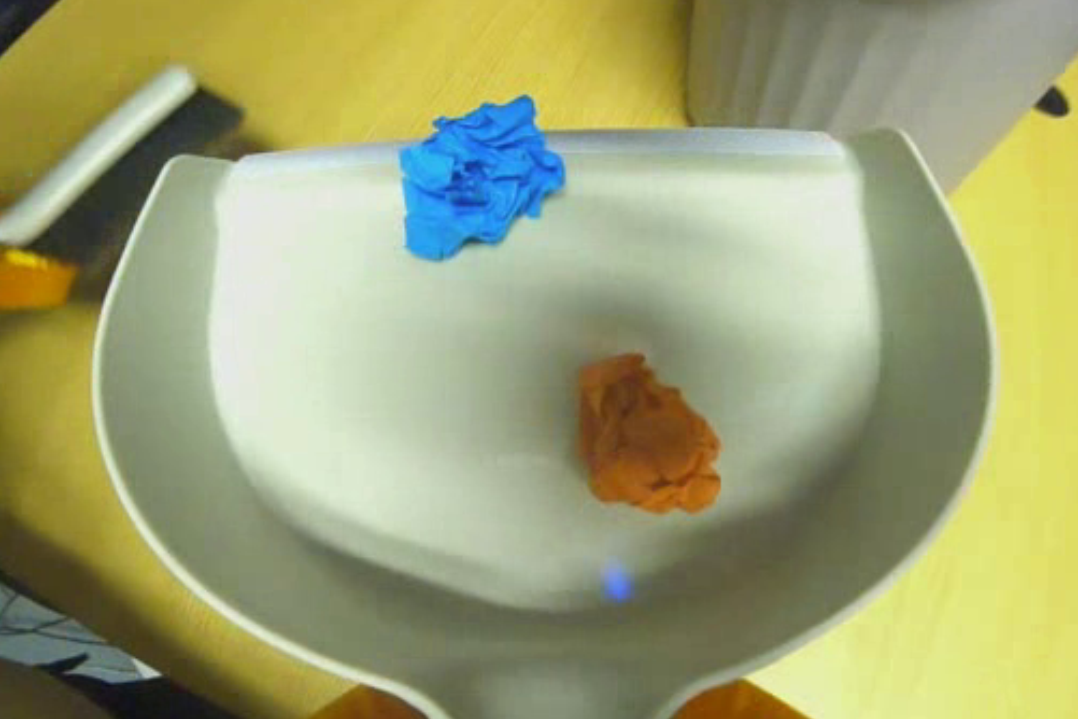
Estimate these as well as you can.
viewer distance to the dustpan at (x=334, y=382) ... 17.4 centimeters
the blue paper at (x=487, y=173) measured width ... 4.2 centimeters
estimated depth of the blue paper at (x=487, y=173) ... 17.6 centimeters
